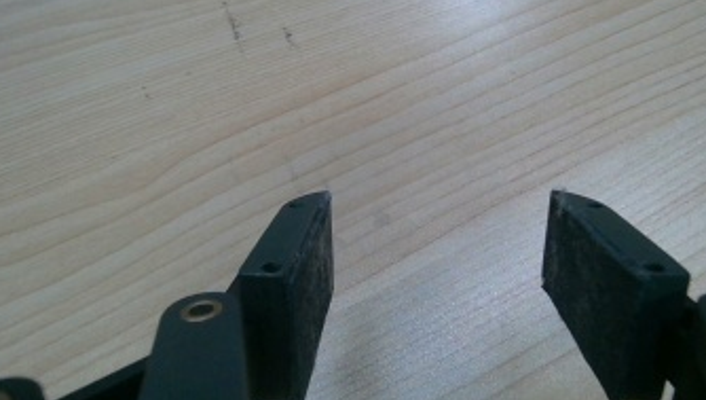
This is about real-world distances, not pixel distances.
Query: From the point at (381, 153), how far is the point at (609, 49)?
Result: about 104 mm
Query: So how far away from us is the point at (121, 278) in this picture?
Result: about 153 mm
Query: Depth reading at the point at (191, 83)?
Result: about 196 mm
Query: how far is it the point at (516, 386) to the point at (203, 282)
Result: about 98 mm
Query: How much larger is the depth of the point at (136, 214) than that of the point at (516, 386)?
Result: about 45 mm
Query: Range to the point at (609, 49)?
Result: about 177 mm
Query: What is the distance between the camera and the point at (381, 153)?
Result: about 165 mm
